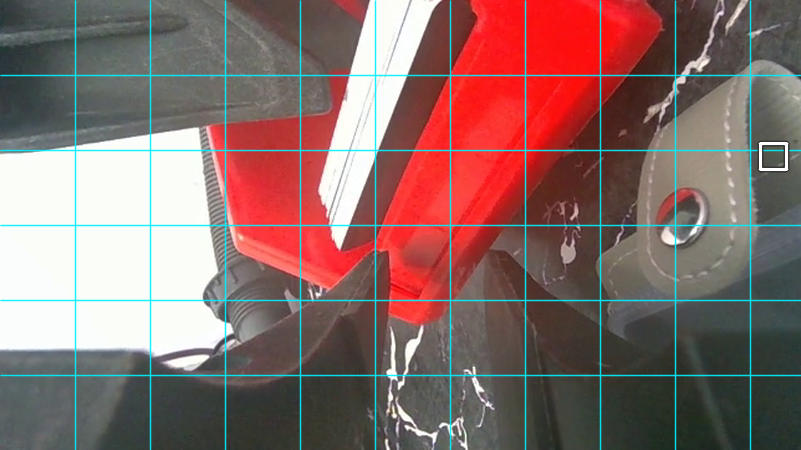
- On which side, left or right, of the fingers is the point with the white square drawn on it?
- Right.
